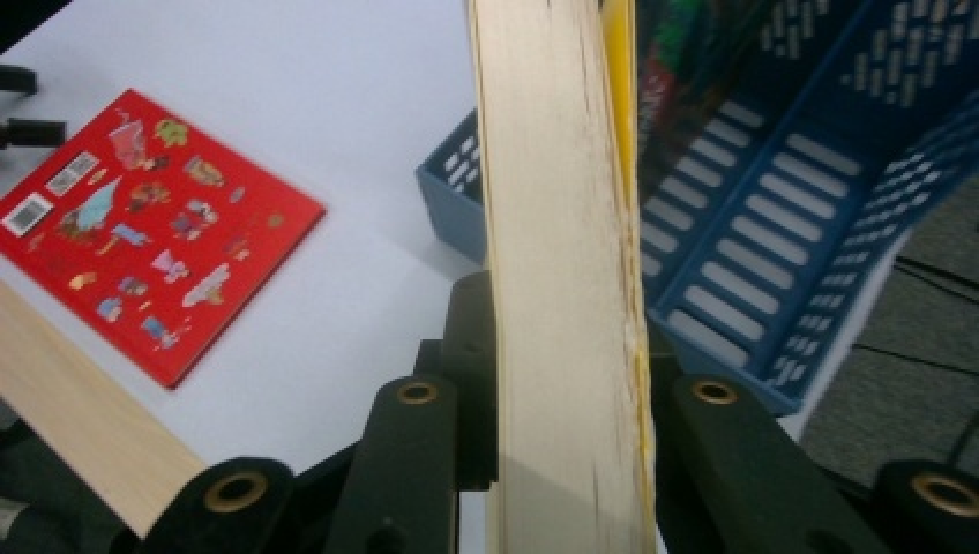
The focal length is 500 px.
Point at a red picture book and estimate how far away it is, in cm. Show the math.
Position in the image: (151, 227)
Edge pixels: (75, 313), (216, 141)
Size in pixels = sqrt((216 - 75)^2 + (313 - 141)^2) = 222 px
Actual size ≈ 17.3 cm
Distance = focal length * actual size / size in pixels = 500 * 17.3 / 222 = 39.0 cm
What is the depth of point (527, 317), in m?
0.073
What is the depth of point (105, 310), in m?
0.377
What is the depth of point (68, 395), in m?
0.384
